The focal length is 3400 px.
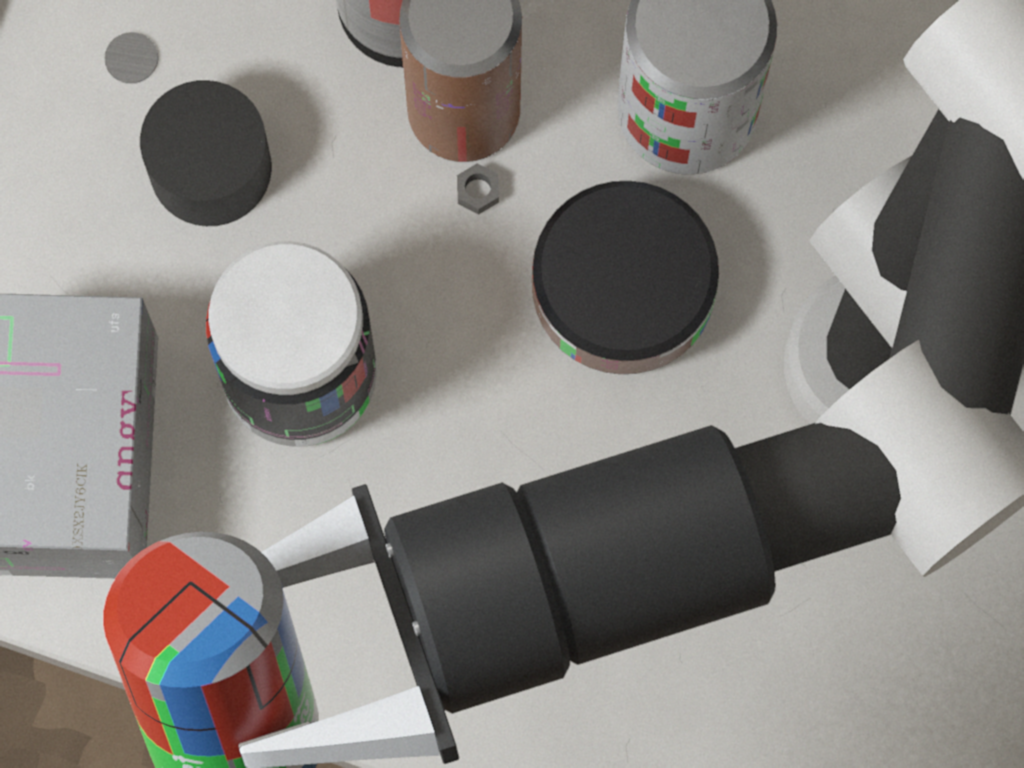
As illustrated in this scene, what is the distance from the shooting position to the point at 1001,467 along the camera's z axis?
1.177 meters

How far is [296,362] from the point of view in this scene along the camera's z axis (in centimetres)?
145.4

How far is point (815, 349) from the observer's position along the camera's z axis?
1.535m

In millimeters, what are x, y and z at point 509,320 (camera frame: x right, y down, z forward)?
(-1, -29, 1574)

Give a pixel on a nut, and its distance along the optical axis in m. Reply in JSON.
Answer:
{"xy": [477, 175], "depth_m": 1.583}

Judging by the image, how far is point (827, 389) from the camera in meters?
1.531

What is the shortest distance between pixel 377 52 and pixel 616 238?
14.7 centimetres

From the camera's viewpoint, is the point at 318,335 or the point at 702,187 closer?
the point at 318,335

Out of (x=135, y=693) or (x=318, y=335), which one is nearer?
(x=135, y=693)

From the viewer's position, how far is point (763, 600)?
3.894ft

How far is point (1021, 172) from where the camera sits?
1181mm

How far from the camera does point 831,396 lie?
153.1cm

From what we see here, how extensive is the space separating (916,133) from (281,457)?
33.4 centimetres

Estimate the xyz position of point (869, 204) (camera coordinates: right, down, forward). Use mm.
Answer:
(143, -72, 1365)

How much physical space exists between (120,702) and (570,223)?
0.985 m

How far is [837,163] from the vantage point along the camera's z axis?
1.592m

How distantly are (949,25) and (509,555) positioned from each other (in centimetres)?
23.9

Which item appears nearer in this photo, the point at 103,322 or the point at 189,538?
the point at 189,538
